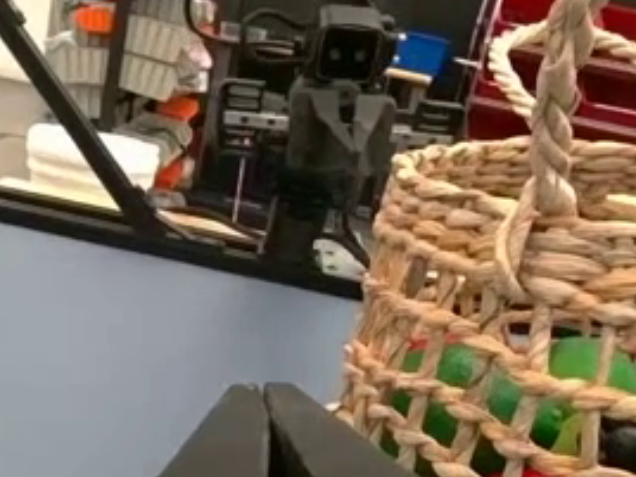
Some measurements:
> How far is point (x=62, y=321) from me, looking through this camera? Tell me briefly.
It's roughly 0.549 metres from the lens.
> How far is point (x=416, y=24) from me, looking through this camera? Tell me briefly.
It's roughly 4.546 metres from the lens.
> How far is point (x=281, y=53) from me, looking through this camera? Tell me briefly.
It's roughly 0.623 metres from the lens.
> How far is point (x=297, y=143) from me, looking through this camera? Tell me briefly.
It's roughly 0.575 metres from the lens.
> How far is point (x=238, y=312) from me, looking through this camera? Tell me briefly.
It's roughly 0.656 metres from the lens.
